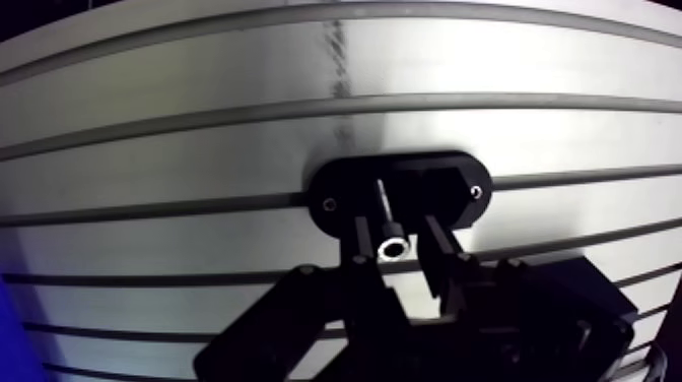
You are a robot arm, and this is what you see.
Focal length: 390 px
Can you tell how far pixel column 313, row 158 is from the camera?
About 209 mm

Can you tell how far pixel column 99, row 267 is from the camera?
About 232 mm

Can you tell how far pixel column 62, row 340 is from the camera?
About 258 mm

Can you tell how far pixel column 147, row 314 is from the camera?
About 246 mm

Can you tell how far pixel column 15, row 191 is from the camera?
About 209 mm

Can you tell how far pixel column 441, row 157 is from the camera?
About 205 mm

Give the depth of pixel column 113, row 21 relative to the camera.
About 176 mm

